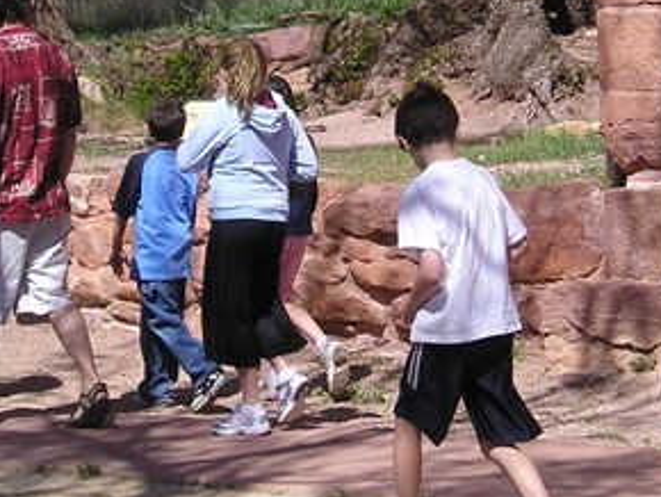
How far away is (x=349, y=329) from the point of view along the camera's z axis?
10.2 metres

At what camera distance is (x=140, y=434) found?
7.99 meters

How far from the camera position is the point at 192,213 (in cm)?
899

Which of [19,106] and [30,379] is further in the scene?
[30,379]

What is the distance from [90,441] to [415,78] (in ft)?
27.3

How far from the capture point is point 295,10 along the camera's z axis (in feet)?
62.8

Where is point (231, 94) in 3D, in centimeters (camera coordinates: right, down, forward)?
(-40, -61, 789)

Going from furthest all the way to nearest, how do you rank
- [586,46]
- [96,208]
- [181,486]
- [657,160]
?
[586,46] → [96,208] → [657,160] → [181,486]

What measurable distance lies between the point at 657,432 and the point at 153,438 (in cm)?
201

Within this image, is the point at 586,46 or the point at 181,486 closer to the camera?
the point at 181,486

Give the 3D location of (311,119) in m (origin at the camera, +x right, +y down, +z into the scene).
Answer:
(-0.15, -1.02, 15.73)

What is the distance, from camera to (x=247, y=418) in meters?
7.94

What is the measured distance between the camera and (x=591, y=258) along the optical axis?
9180mm

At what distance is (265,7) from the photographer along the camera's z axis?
19.8m

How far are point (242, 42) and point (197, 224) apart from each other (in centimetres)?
265

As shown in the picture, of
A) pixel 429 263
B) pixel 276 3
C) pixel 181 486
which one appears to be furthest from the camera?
pixel 276 3

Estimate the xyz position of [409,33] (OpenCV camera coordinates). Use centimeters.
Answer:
(66, -180, 1648)

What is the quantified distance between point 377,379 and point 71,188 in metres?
2.64

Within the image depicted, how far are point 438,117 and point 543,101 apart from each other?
30.1ft

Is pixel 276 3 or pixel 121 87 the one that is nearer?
pixel 121 87

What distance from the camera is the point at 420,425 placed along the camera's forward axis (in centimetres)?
574

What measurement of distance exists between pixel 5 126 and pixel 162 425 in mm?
1441

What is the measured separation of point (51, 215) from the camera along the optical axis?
777cm
